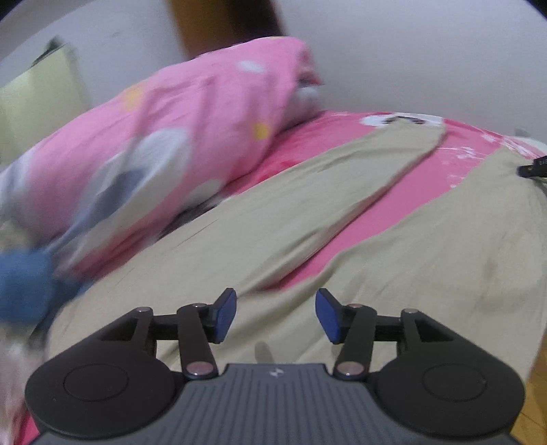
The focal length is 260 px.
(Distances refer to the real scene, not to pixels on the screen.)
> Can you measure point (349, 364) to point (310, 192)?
~0.344 meters
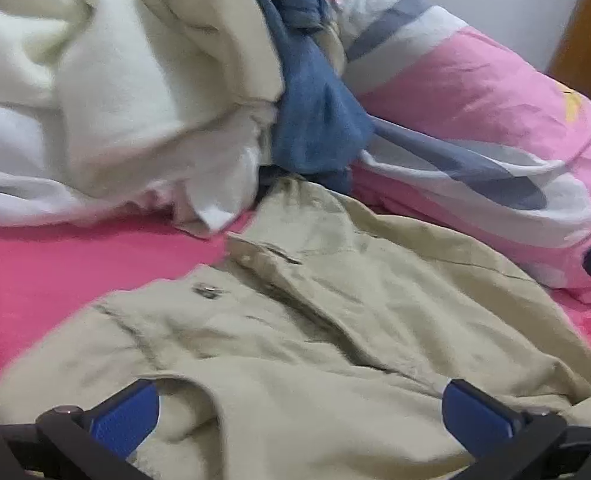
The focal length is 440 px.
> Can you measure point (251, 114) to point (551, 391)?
~0.340 meters
